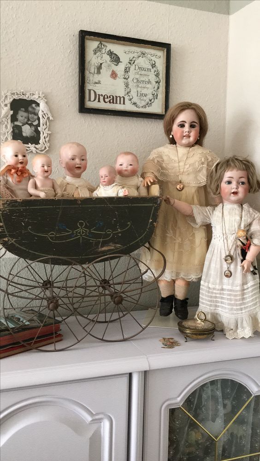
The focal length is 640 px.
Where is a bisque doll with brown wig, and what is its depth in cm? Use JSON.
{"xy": [189, 188], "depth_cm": 192.4}
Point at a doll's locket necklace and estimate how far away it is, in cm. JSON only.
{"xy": [229, 250], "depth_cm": 182.1}
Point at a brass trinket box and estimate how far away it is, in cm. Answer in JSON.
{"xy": [197, 327], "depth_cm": 176.7}
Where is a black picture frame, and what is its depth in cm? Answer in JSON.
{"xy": [123, 75], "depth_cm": 201.7}
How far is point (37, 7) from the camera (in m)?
1.898
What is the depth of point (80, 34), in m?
1.934
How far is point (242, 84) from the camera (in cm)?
207.9
